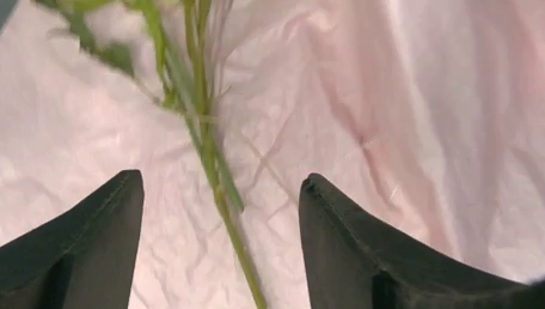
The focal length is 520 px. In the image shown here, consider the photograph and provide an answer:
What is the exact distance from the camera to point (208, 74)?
38.5 cm

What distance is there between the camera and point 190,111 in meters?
0.385

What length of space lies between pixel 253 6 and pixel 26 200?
0.244 metres

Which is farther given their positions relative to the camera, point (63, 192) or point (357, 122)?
point (63, 192)

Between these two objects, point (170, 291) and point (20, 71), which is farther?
point (20, 71)

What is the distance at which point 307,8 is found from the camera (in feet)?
1.228

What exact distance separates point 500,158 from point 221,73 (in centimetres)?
19.7

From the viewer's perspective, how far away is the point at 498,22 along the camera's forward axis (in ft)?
1.018

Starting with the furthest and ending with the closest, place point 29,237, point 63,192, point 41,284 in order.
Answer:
1. point 63,192
2. point 29,237
3. point 41,284

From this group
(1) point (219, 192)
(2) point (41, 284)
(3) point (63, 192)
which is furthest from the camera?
(3) point (63, 192)

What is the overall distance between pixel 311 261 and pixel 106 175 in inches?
12.63

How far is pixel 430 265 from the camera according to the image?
84 millimetres

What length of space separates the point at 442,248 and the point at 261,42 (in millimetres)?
188

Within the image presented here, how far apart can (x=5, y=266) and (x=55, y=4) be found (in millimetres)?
384

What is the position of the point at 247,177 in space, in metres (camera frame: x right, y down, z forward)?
(-0.019, 0.017, 0.386)

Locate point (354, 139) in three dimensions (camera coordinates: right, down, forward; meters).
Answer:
(0.054, -0.010, 0.354)

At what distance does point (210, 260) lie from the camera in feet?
1.293

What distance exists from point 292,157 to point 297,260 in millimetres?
73

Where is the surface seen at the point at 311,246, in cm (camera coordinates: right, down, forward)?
(0.9, 2.2, 12.8)

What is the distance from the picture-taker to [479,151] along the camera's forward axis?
0.297 meters

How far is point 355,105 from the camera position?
35.9cm

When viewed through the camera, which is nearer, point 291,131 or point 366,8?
point 366,8

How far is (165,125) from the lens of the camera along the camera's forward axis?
402 millimetres
